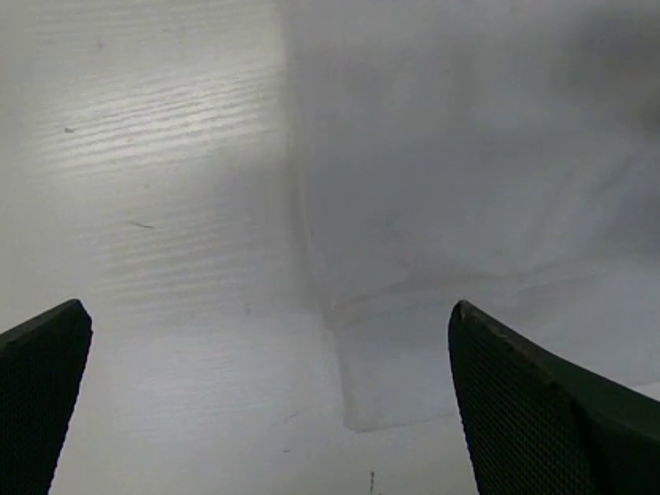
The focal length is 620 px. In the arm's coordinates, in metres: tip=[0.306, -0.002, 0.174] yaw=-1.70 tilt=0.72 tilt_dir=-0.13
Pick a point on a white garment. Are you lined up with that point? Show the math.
White garment: at (545, 52)
Spot straight below the gripper: (279, 221)
Gap right in the image ≈ 0.125 m
Gap up in the image ≈ 0.083 m
Image right, in the arm's axes = (cos(yaw), sin(yaw)) = (cos(-1.70), sin(-1.70)) = (-0.129, -0.992)
Image up, in the arm's axes = (-sin(yaw), cos(yaw)) = (0.992, -0.129)
Move = gap right · image right + gap up · image up = 0.125 · (-0.129, -0.992) + 0.083 · (0.992, -0.129) = (0.066, -0.135) m
Goal = tip + move = (0.306, -0.002) + (0.066, -0.135) = (0.372, -0.137) m
Distance to move = √(0.066² + (-0.135)²) = 0.150 m
Lined up (within 0.02 m)? 0.150 ≥ 0.02, so no
